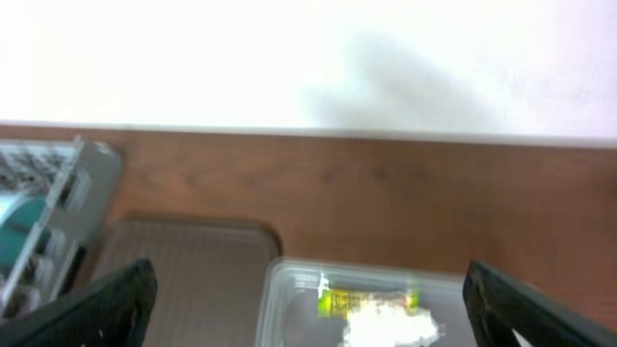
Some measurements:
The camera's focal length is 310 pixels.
(1) Can you estimate how far the spot at pixel (273, 284) is from the spot at pixel (590, 61)? Answer in centimetres.
Solution: 53.0 cm
(2) Can you estimate how far the spot at pixel (319, 325) is from the spot at pixel (114, 71)? Answer in centimetres.
Solution: 50.5 cm
(3) Can you estimate how far the spot at pixel (469, 16) is from the spot at pixel (72, 311)? Answer in centimetres.
Solution: 48.0 cm
